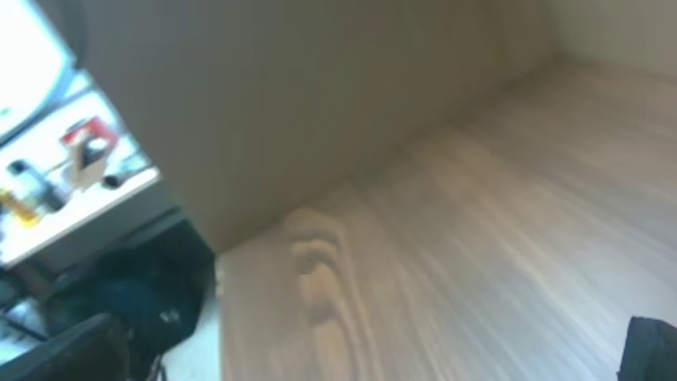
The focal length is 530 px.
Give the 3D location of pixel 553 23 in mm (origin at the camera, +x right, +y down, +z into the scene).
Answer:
(421, -327, 971)

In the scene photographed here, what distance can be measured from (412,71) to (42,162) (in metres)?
1.698

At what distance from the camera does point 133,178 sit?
1.919 meters

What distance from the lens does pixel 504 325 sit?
1.910 feet

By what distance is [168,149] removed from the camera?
3.161 ft

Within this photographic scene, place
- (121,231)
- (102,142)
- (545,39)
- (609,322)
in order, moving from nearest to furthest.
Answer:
(609,322)
(545,39)
(102,142)
(121,231)

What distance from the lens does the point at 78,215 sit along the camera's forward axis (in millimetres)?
1946

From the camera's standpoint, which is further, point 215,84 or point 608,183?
point 215,84

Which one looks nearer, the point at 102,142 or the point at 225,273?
the point at 225,273

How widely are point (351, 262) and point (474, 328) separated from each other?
256mm

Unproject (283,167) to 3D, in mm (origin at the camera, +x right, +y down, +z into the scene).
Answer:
(-101, -46, 1005)

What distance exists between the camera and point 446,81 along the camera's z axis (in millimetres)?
994

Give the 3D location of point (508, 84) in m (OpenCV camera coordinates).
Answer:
(0.341, -0.211, 1.012)

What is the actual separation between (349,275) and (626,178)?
40.8 cm

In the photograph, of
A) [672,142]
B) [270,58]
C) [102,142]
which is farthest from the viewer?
[102,142]

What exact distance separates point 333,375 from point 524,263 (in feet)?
0.882

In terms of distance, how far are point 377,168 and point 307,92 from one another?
0.194m

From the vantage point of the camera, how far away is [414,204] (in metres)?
0.850

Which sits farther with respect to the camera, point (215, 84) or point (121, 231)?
point (121, 231)

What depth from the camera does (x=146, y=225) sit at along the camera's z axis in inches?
90.00

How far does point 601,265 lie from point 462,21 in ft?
1.822

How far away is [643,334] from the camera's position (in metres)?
0.088

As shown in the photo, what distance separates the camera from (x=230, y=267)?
978 millimetres
